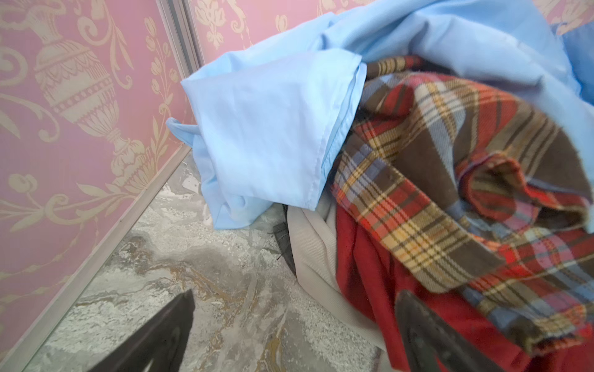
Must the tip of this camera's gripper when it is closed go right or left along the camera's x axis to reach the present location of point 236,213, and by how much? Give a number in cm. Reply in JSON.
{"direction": "left", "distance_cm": 5.7}

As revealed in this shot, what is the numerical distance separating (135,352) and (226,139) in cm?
14.5

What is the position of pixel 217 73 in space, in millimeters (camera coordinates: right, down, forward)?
(-76, -100, 204)

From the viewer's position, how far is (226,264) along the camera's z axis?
21.9cm

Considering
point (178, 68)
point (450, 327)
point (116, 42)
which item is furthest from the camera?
point (178, 68)

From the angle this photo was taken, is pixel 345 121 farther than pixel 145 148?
No

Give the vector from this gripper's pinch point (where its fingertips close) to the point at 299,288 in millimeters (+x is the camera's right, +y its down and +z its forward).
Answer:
(5, 46, 110)

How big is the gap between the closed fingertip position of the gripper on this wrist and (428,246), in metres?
0.080

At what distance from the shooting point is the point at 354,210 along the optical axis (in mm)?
151

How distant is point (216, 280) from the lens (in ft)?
0.685

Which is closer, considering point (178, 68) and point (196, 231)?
point (196, 231)

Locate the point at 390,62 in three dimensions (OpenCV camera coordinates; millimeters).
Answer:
(73, -86, 159)

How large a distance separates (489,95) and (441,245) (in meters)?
0.078

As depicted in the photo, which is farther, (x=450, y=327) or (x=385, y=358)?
(x=385, y=358)

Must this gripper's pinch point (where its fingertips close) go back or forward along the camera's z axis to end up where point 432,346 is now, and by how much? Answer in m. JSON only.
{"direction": "back", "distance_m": 0.024}

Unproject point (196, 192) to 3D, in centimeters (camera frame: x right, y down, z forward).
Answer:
(-13.4, 1.3, 28.2)

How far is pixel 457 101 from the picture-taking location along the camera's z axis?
0.363ft

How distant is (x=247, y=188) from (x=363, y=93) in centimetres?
11.5

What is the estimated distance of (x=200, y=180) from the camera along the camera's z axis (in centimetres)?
29.7

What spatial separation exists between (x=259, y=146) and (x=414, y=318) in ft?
0.467

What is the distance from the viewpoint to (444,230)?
11.0 centimetres

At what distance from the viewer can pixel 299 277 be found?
19.2cm

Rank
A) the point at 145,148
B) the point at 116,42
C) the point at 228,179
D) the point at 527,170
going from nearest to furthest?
the point at 527,170
the point at 228,179
the point at 116,42
the point at 145,148

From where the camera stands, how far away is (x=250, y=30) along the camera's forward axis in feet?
1.237

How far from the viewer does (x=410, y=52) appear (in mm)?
163

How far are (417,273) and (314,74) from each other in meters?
0.134

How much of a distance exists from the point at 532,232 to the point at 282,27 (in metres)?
0.406
